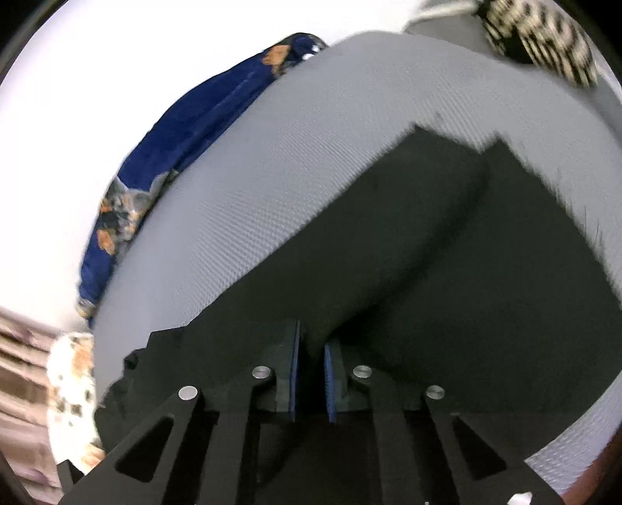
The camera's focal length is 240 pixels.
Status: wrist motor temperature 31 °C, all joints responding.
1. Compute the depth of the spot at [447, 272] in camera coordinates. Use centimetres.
Roughly 11.0 centimetres from the viewpoint.
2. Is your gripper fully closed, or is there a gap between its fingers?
Open slightly, with a gap
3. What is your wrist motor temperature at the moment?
31 °C
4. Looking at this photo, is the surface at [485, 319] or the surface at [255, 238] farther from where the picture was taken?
It's the surface at [255, 238].
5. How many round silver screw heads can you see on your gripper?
Four
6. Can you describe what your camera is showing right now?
A black gripper is over a dark piece of cloth lying on a grey textured surface, with a blue patterned fabric at the upper left and a black and cream patterned item at the upper right.
